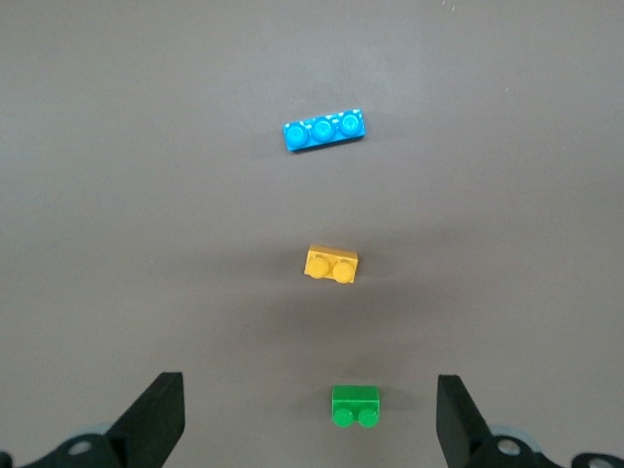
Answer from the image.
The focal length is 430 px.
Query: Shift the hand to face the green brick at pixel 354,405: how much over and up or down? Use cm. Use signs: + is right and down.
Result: +2.9, +21.3
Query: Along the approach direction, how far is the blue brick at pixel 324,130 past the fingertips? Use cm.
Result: 34.6
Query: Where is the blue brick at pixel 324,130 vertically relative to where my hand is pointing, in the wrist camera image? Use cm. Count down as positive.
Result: -13.9
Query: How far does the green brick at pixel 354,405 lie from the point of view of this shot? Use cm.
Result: 56.1
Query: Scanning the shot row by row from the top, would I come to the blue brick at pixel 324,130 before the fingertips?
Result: yes
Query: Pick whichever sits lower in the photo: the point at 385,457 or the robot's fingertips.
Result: the point at 385,457
